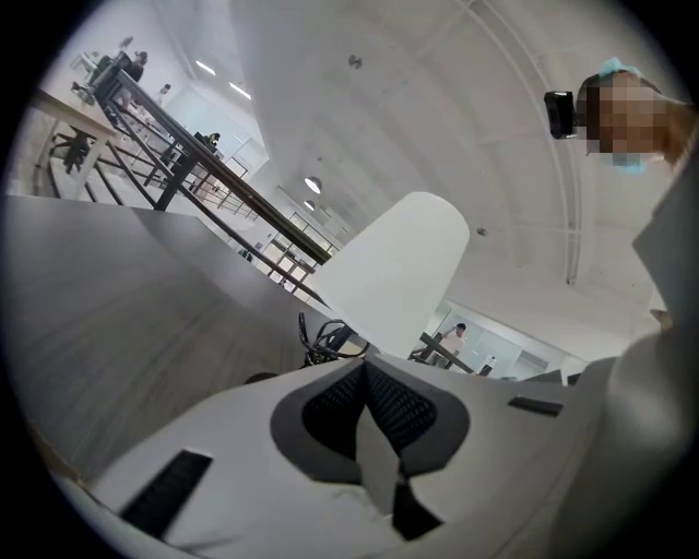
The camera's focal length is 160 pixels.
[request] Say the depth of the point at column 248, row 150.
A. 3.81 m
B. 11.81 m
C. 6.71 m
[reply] A
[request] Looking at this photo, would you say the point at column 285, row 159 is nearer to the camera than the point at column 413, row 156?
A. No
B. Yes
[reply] A
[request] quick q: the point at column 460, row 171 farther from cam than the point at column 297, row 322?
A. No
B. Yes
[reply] B
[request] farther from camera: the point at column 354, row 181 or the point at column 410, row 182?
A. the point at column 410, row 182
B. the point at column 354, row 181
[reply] B
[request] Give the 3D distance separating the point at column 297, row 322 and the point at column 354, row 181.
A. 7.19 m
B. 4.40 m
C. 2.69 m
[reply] B
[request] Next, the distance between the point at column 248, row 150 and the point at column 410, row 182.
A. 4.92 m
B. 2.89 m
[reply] A
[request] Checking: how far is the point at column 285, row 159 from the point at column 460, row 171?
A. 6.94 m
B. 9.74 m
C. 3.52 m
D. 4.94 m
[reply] D
